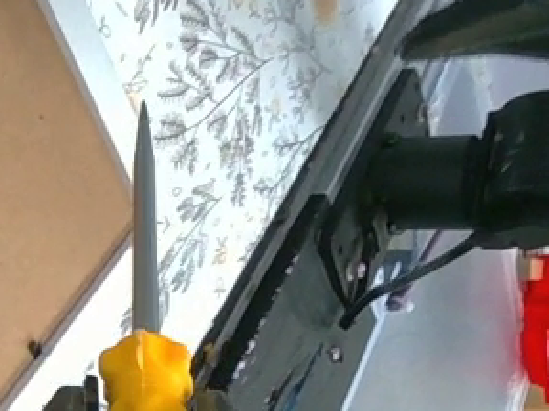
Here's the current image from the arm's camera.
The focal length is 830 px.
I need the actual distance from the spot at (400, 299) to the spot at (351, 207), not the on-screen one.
Roughly 13.5 cm.
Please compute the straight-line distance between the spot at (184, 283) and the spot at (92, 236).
Roughly 9.7 cm.
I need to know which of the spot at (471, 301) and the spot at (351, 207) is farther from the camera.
The spot at (471, 301).
